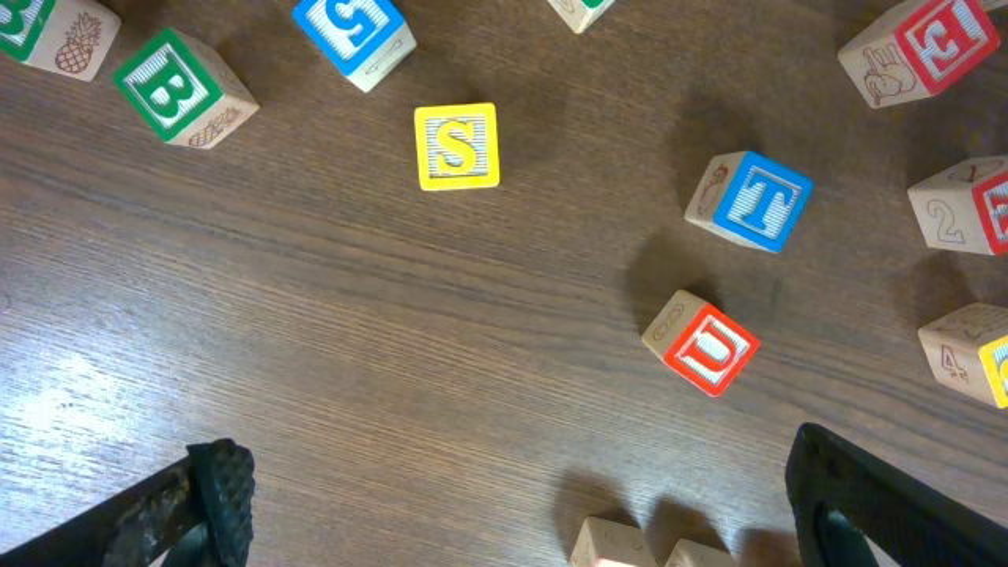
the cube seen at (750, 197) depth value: 19.5cm
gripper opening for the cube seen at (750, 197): 4.0cm
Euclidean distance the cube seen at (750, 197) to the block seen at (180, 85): 21.7cm
